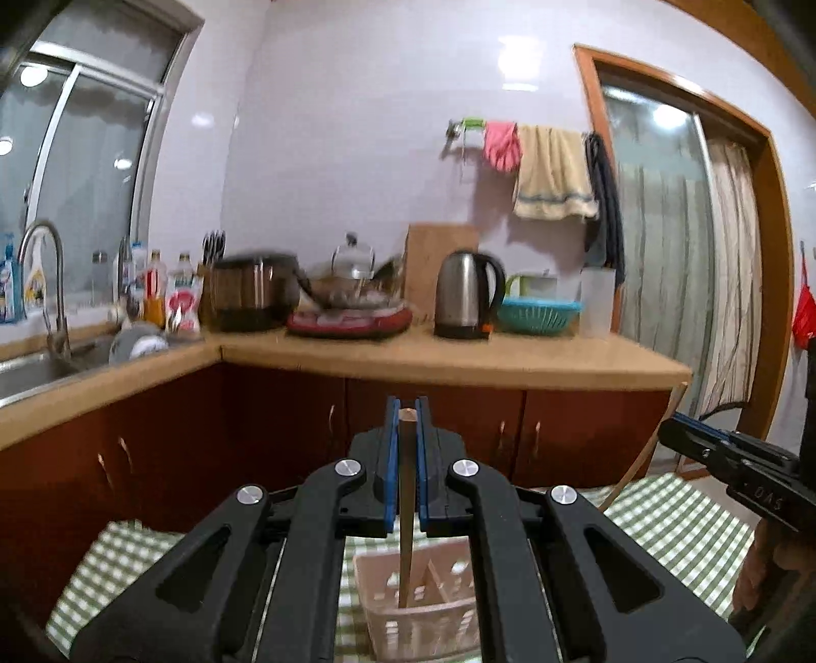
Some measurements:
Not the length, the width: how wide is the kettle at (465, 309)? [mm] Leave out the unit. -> 173
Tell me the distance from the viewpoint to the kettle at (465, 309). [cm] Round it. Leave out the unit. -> 77
